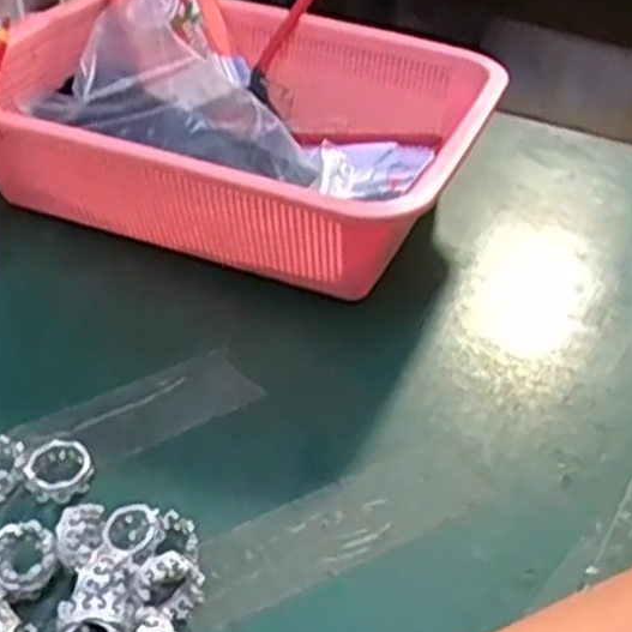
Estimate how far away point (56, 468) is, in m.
0.393
